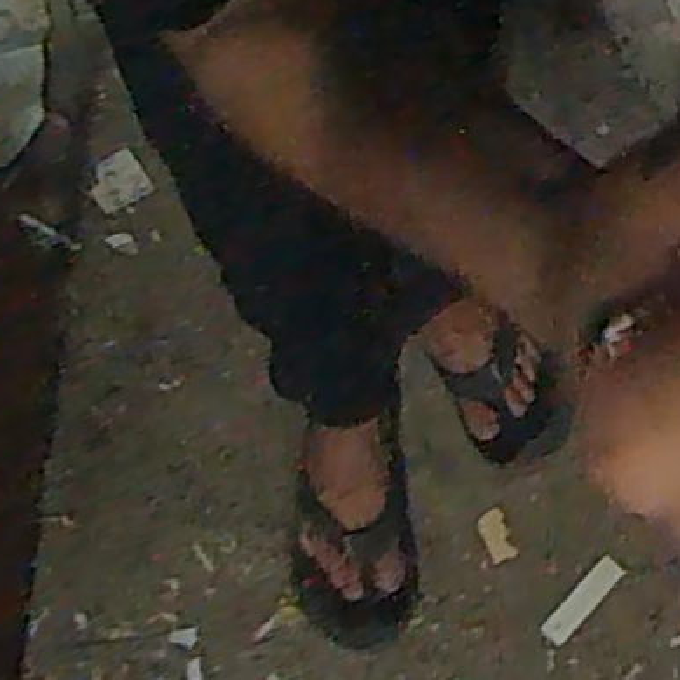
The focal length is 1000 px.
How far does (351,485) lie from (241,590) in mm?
133

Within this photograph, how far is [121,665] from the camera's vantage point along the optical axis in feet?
2.723

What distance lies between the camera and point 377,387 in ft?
2.947

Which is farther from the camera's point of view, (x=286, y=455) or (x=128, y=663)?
(x=286, y=455)

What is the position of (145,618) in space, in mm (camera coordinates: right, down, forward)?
(-145, 213, 848)

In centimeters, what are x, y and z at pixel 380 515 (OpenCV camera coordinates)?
(3.9, 14.7, 87.9)

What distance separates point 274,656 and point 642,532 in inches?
12.64

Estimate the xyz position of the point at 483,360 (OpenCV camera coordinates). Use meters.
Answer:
(0.132, 0.018, 0.909)

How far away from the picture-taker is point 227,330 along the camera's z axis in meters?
0.987

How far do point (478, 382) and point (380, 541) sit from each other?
0.160m

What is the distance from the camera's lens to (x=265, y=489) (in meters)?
0.961

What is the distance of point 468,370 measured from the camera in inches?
35.73

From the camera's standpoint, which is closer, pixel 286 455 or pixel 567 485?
pixel 567 485

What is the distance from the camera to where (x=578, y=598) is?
2.801 ft

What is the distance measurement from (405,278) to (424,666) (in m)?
0.331

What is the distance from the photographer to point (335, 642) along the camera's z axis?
85.4 cm

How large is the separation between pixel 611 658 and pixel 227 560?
0.332m

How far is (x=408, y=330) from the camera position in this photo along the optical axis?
3.002 feet

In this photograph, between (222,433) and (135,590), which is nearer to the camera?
(135,590)

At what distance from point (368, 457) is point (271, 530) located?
126 millimetres

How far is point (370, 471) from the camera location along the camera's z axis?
0.877m
